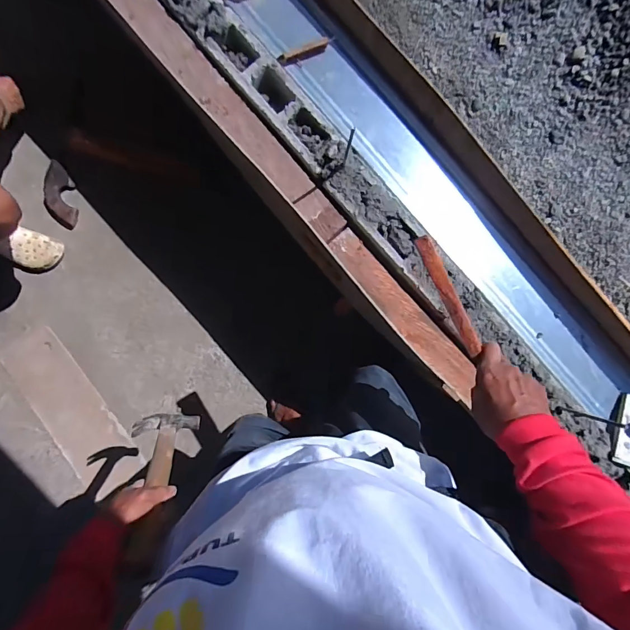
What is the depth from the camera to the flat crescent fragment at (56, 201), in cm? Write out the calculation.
Edge pixels: (56, 160), (65, 228)
Real size across the view ≈ 20.6 cm
Apparent size = √((65 - 56)² + (228 - 160)²) = 69 px
Focal length ≈ 390 px
Distance from the camera = focal length × real size / apparent size = 390 × 20.6 / 69 = 116.4 cm
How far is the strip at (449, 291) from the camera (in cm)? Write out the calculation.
Edge pixels: (421, 237), (477, 355)
Real size across the view ≈ 16.2 cm
Apparent size = √((477 - 421)² + (355 - 237)²) = 131 px
Distance from the camera = focal length × real size / apparent size = 390 × 16.2 / 131 = 48.2 cm
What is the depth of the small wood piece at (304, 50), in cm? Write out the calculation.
Edge pixels: (278, 62), (331, 41)
Real size across the view ≈ 12.1 cm
Apparent size = √((331 - 278)² + (62 - 41)²) = 57 px
Distance from the camera = focal length × real size / apparent size = 390 × 12.1 / 57 = 82.8 cm
